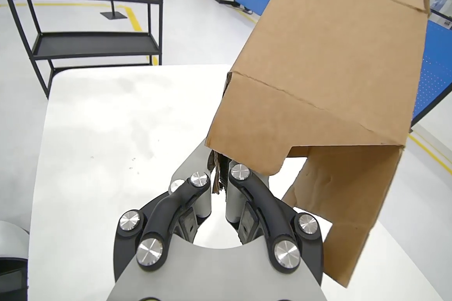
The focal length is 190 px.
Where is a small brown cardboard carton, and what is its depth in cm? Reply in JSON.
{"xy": [322, 82], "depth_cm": 9.6}
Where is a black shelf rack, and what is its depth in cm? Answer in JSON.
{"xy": [49, 46], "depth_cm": 103.1}
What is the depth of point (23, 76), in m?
1.389
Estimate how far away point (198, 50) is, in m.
2.220
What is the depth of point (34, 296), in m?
0.212
